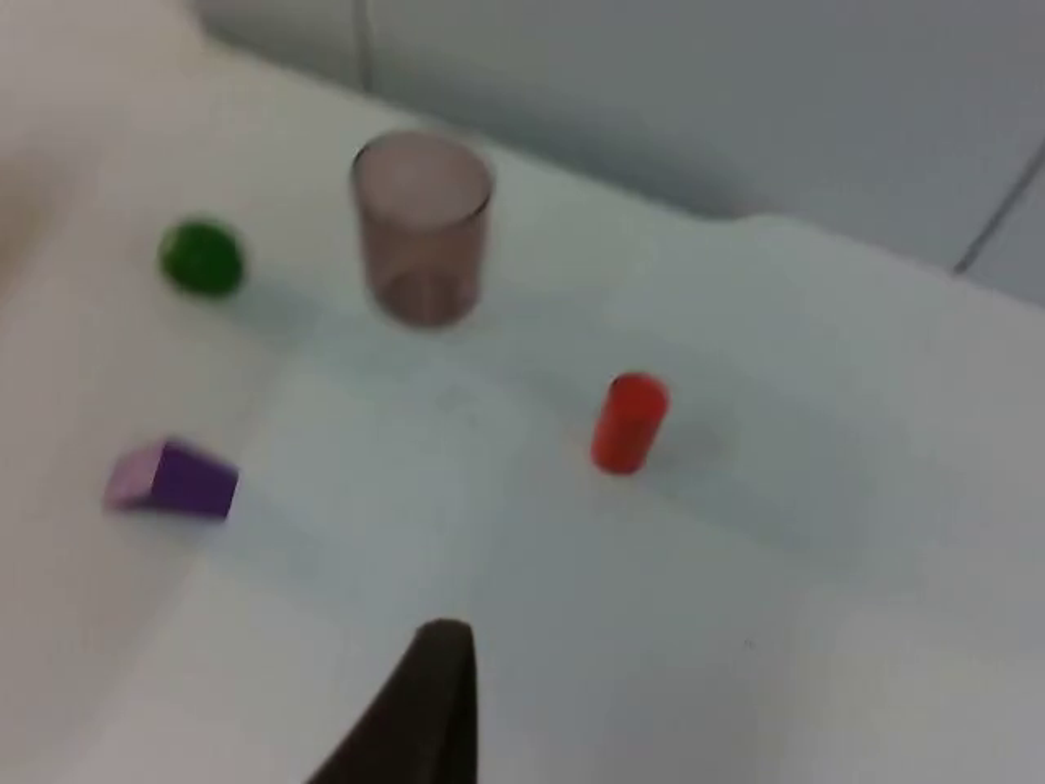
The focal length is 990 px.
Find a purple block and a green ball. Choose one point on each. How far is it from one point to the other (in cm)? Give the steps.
Purple block: at (172, 477), depth ≈ 45.0 cm
Green ball: at (201, 257), depth ≈ 49.4 cm
Difference across the image ≈ 10.6 cm
Depth difference = 49.4 - 45.0 = 4.4 cm
Straight-line distance = √(difference across the image² + depth difference²) = √(10.6² + 4.4²) = 11.5 cm
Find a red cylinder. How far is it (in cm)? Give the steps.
Pixel: (637, 404)
Opposite edges: (602, 414), (656, 432)
Span in pixels = √((656 - 602)² + (432 - 414)²) = 57 px
Physical span ≈ 2.6 cm
Distance from the camera = focal length · physical span / span in pixels = 990 · 2.6 / 57 = 45.2 cm
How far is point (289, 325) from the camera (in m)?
0.52
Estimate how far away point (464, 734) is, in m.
0.09
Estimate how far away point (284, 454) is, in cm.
48.0
